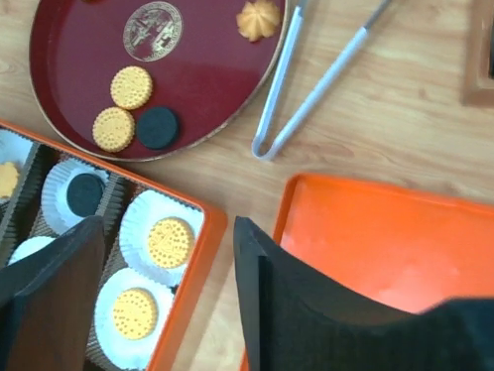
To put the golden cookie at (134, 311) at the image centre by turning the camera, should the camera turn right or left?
left

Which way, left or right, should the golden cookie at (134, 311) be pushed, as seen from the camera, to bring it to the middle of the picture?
right

